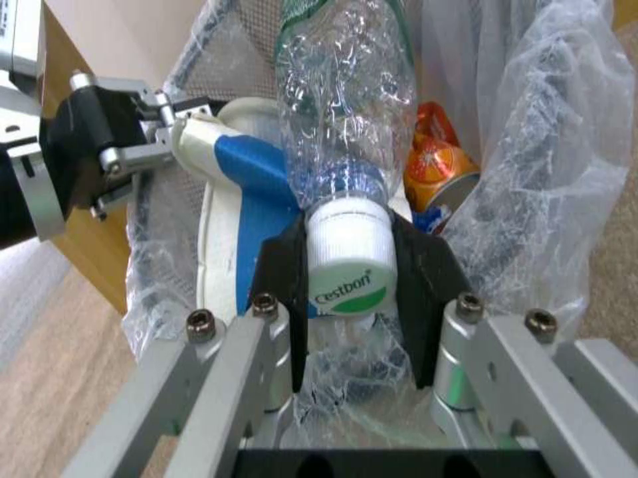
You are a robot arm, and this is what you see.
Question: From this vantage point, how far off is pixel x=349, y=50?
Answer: roughly 0.126 m

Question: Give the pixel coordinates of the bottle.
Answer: x=339, y=132

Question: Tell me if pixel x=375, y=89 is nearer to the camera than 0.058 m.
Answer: nope

